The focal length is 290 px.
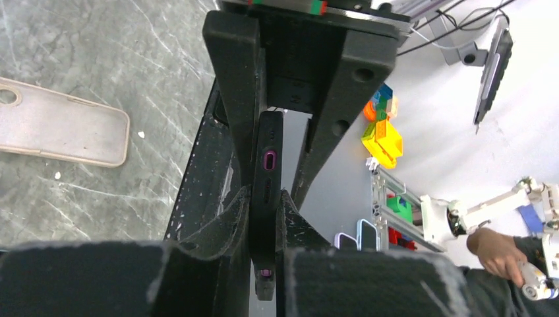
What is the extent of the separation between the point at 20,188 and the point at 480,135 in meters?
1.623

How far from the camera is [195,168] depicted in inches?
16.65

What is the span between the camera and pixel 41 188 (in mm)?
293

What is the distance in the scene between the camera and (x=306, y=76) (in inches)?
5.82

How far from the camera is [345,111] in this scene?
5.24 inches

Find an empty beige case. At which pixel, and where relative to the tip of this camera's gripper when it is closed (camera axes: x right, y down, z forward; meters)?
(58, 129), offset (-0.242, -0.053, 0.168)

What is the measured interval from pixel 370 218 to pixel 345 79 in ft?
2.189

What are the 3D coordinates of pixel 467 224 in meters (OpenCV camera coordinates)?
(0.578, 0.196, 0.865)

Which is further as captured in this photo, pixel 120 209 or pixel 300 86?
pixel 120 209

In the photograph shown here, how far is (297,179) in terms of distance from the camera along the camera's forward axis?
16.4 centimetres

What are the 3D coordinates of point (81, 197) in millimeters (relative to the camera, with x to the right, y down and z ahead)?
(-221, 42, 315)

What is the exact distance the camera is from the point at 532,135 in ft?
4.270

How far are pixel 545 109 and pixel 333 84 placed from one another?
1482 millimetres

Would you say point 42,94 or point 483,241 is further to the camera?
point 483,241

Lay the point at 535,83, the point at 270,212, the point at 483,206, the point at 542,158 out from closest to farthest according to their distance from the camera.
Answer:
the point at 270,212 < the point at 483,206 < the point at 535,83 < the point at 542,158

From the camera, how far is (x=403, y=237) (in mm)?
954

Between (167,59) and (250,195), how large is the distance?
394 millimetres

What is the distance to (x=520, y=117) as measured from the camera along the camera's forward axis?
1198 millimetres
